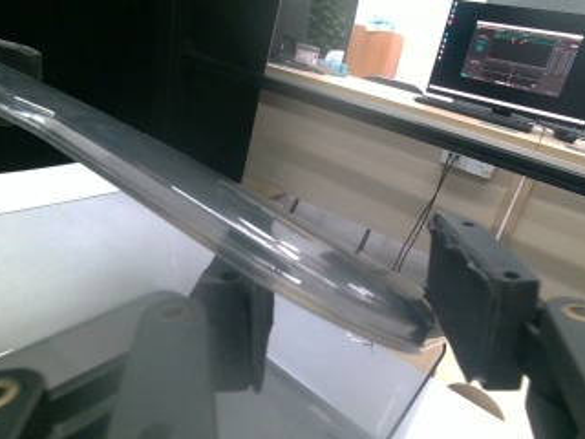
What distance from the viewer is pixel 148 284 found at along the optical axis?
34.0 cm

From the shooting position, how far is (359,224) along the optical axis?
5.138ft

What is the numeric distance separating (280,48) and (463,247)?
2063 mm

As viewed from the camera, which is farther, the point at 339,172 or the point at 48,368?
the point at 339,172

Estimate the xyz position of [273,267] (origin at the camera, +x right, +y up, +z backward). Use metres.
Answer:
(-0.004, -0.010, -0.081)

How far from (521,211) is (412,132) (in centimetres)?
52.9

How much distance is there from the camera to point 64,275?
0.27 meters

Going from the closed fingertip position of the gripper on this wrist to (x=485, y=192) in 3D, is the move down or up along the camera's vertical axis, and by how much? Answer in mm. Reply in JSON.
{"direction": "up", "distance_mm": 93}

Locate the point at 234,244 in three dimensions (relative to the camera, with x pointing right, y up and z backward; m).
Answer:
(-0.012, -0.005, -0.084)

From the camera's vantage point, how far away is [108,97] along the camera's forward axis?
132.0 cm

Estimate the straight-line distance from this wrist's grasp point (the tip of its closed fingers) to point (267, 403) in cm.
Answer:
18.8

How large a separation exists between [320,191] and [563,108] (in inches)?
36.91

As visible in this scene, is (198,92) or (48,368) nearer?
(48,368)

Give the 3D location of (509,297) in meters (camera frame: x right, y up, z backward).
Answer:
(0.038, -0.014, -0.067)

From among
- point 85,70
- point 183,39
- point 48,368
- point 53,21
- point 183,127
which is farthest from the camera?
point 183,127

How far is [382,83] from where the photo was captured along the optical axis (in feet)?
6.39

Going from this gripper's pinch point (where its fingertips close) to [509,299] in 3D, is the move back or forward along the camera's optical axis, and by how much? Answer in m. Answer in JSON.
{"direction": "back", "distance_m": 0.044}

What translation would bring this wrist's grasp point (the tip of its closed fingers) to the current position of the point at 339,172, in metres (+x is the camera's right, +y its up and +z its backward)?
(0.169, 0.189, -1.443)

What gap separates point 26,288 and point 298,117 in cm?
142.4

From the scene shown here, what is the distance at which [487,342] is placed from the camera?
0.07m

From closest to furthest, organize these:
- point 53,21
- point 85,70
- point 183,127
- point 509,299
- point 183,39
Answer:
point 509,299, point 53,21, point 85,70, point 183,39, point 183,127

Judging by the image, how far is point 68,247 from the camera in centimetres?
26.7

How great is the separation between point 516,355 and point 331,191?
1.54 meters

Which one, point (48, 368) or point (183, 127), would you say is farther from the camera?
point (183, 127)

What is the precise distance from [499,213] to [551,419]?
1.35 m

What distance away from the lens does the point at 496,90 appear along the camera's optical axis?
1.47m

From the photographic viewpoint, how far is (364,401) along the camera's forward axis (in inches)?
9.82
